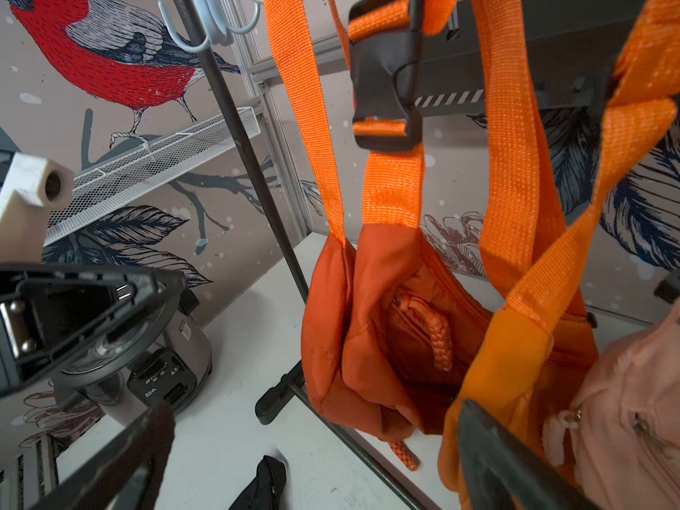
(1) Point 221,233 to point 92,197, how far?
(A) 193 mm (B) 289 mm
Solution: B
(2) Which is the more faraway one, point 629,490 or point 197,481?
(A) point 197,481 (B) point 629,490
Solution: A
(3) Give me the range from the camera to point 23,178.
(A) 172 mm (B) 115 mm (C) 257 mm
Solution: A
(4) Pick the nearer of point 221,233 and point 651,213.
(A) point 651,213 (B) point 221,233
Solution: A
(5) What's the camera's distance to point 92,197?
(A) 149 mm (B) 216 mm (C) 312 mm (D) 451 mm
Solution: D
(6) From the viewpoint of this shot, is point 24,82 under 200 mm away?
(A) Yes (B) No
Solution: B
(7) Length of the straight line joining point 629,490 and point 197,481?
(A) 328 mm (B) 688 mm (C) 475 mm
Solution: C
